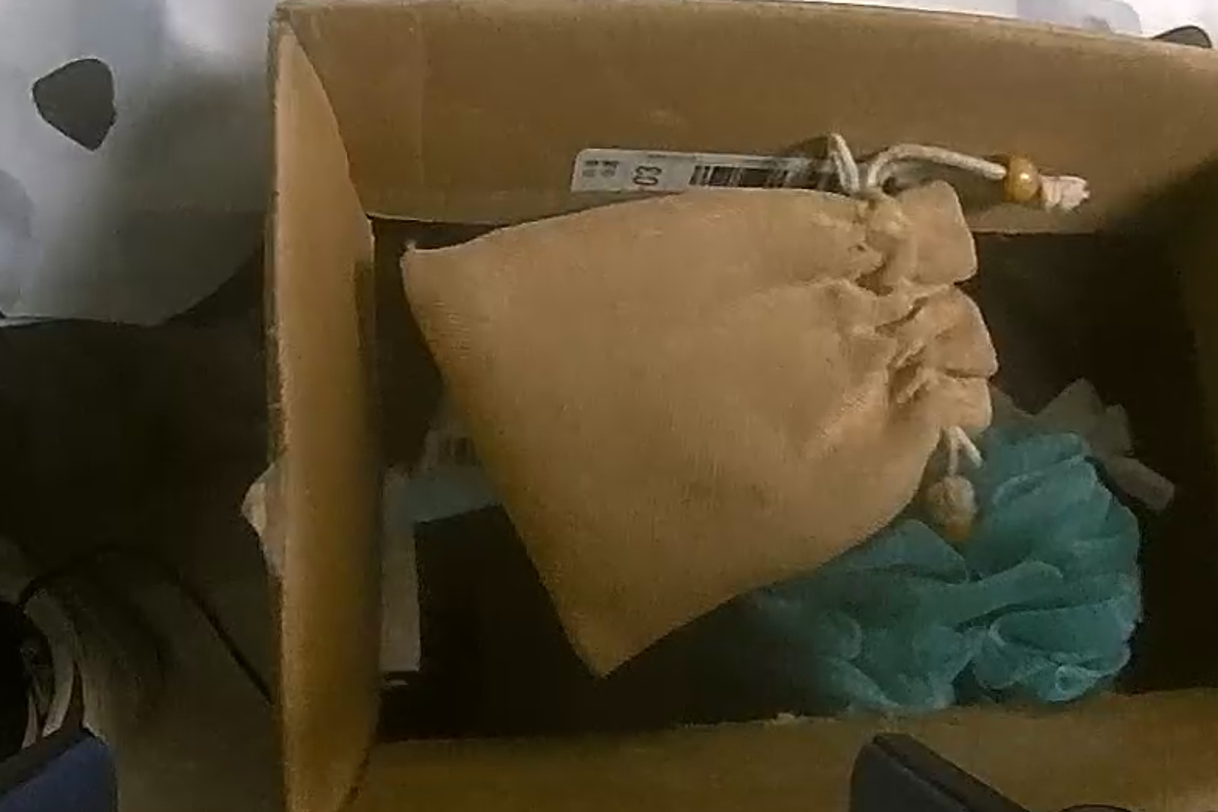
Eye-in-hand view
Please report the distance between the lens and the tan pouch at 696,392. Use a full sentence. In this image, the depth of the tan pouch at 696,392 is roughly 23.6 centimeters.
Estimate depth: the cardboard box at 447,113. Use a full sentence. The distance between the lens and the cardboard box at 447,113 is 23.6 centimeters.
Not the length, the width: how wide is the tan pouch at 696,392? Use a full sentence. The tan pouch at 696,392 measures 8.6 centimeters across.
